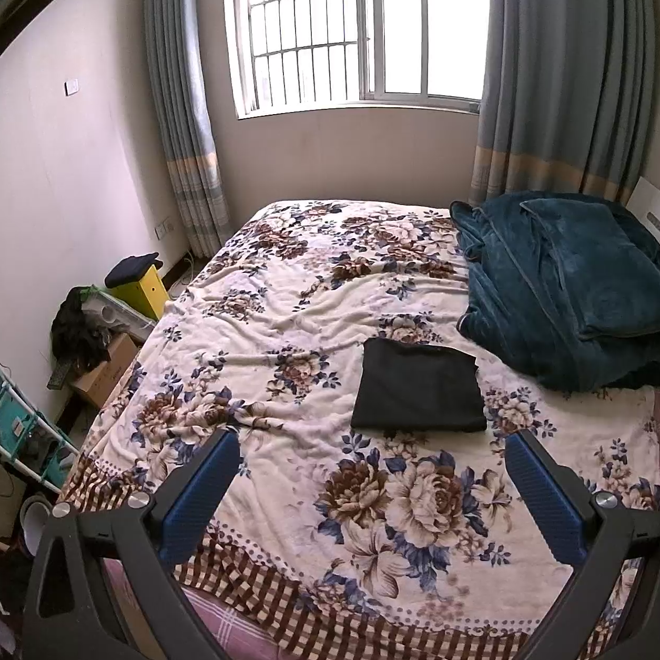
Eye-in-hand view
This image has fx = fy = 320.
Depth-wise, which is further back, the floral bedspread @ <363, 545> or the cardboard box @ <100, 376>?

cardboard box

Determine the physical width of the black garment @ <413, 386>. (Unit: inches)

11.4

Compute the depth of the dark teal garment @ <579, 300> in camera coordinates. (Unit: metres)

0.754

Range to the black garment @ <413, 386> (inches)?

29.6

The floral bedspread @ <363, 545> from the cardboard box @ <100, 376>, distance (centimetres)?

140.4

